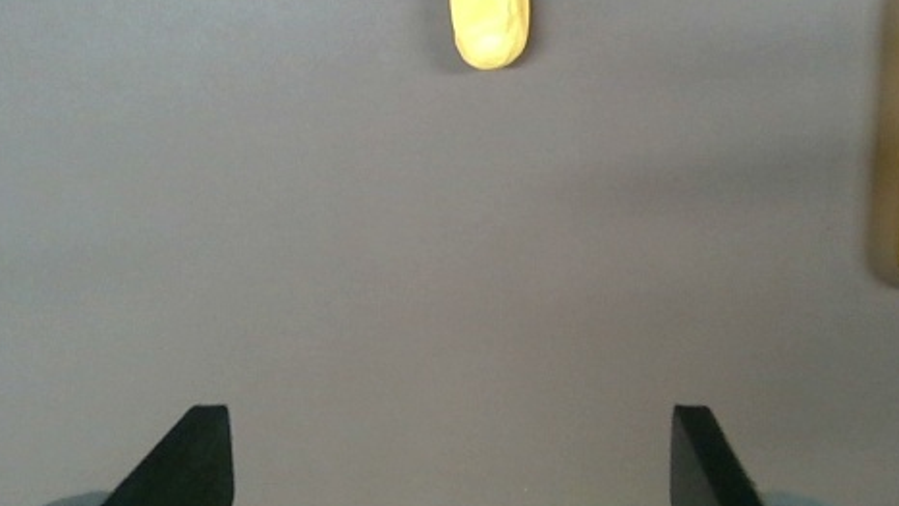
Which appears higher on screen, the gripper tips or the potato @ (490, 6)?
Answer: the potato @ (490, 6)
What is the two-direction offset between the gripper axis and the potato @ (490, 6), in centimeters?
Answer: right by 0.4 and up by 14.5
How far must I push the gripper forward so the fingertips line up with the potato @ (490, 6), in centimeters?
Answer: 36.5
